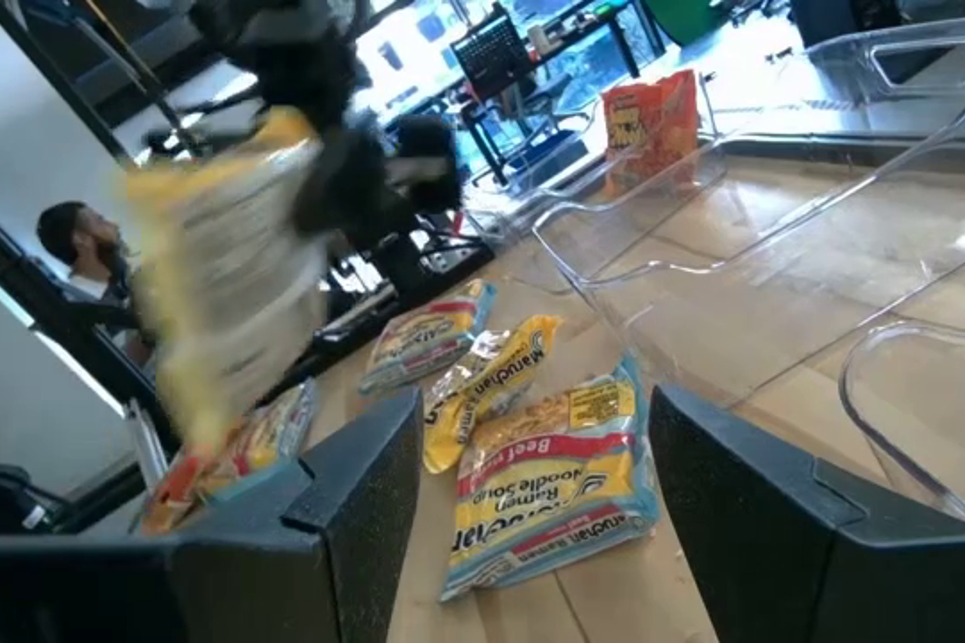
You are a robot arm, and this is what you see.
How far is the yellow Maruchan noodle packet at 488,377 in front of your fingers, counting only the gripper's forward direction?
a) 105.9 cm b) 25.8 cm c) 52.2 cm
b
For alignment with the yellow Maruchan noodle packet at 488,377, what lateral step should the arm take? Measure in cm.
1.5 cm to the left.
